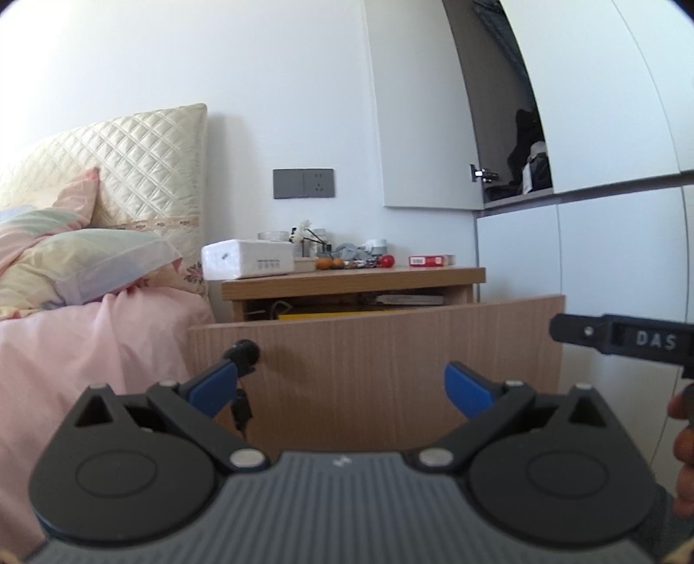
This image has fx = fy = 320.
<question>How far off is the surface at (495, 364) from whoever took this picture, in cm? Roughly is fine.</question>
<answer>30cm.</answer>
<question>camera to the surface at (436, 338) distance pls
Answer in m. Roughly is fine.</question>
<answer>0.29m.</answer>
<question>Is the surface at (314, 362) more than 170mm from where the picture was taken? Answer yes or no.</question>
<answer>Yes</answer>
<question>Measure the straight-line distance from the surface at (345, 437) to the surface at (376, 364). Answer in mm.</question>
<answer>Best guess: 77mm.</answer>
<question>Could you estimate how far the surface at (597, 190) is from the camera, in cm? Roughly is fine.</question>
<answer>Roughly 52cm.</answer>
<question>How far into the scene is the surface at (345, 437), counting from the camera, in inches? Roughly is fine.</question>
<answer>11in or so.</answer>
